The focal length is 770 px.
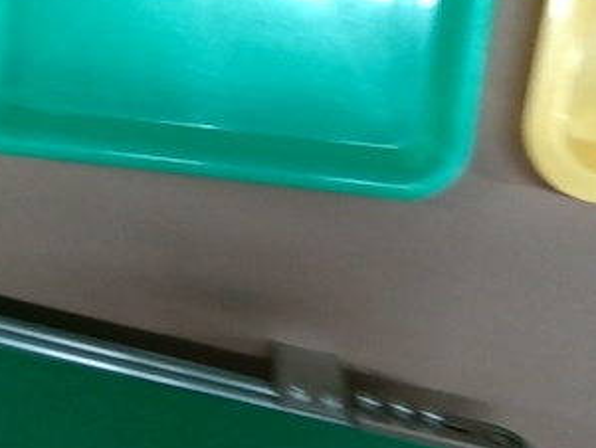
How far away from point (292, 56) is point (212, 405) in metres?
0.168

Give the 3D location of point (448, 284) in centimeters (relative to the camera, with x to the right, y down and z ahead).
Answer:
(7.5, 3.0, 40.1)

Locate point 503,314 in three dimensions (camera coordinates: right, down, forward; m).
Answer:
(0.103, 0.045, 0.405)

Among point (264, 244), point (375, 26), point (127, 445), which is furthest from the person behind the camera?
point (264, 244)

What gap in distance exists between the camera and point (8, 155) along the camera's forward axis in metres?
0.362

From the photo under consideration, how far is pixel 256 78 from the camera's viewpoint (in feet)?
1.228

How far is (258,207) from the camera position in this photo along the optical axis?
39.0 centimetres

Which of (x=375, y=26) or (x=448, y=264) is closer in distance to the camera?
(x=375, y=26)

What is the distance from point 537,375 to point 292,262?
0.140m

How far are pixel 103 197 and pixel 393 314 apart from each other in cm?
16.1

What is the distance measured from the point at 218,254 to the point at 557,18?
19.4 cm

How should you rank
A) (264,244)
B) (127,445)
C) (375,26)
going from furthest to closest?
(264,244), (375,26), (127,445)

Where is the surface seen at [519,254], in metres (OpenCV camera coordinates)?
(0.109, 0.015, 0.397)

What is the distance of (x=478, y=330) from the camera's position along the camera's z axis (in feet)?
1.334

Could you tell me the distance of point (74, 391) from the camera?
0.340 metres

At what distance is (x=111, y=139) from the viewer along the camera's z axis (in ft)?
1.199

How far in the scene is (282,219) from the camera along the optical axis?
392 mm

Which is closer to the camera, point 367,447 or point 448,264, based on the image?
point 367,447

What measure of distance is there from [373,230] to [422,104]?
0.067 metres

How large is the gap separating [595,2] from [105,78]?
235 mm

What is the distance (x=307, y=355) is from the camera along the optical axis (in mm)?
401

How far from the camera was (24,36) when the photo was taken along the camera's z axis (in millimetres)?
367

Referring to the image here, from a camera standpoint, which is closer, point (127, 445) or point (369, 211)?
point (127, 445)
